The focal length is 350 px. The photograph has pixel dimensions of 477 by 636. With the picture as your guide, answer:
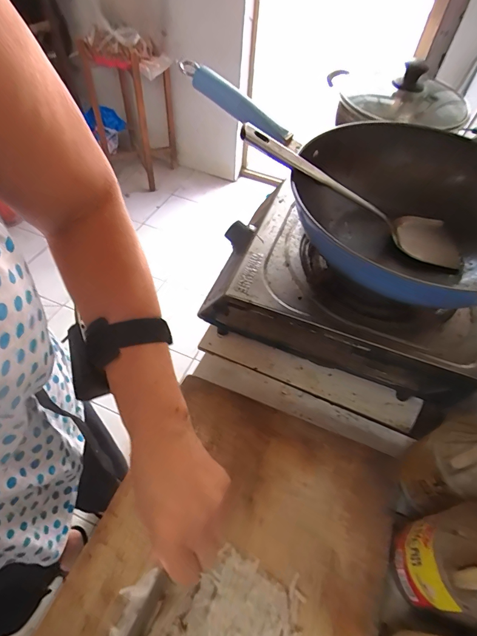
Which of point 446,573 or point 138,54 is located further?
point 138,54

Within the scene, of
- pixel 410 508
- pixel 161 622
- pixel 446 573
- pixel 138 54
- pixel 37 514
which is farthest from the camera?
pixel 138 54

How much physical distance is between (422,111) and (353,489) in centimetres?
70.7

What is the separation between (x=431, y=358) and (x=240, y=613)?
1.088 ft

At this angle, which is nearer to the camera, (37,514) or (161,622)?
(161,622)

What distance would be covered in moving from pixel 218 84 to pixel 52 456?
0.48 m

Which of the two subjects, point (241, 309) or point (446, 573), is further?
point (241, 309)

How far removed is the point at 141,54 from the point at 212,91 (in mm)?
1624

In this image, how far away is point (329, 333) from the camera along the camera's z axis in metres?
0.43

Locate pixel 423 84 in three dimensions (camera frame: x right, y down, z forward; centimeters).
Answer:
(35.5, -44.8, 67.4)

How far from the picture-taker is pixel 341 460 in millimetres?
407

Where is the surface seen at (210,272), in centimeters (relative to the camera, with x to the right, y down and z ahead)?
(-19.3, -30.9, 239.8)

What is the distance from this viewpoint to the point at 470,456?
1.021ft

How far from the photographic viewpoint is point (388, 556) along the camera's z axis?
0.36 meters

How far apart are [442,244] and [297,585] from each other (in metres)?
0.44

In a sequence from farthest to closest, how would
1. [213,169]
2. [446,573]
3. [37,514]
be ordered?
[213,169] → [37,514] → [446,573]

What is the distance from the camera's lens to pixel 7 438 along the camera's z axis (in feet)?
0.83

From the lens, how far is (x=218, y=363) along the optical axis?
52.0 cm

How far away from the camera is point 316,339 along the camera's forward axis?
45.0 cm

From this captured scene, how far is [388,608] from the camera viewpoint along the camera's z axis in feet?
1.17

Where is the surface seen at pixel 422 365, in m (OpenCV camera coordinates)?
(0.220, 0.057, 0.420)

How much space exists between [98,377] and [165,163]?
2293 millimetres

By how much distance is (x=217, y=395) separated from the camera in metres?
0.44
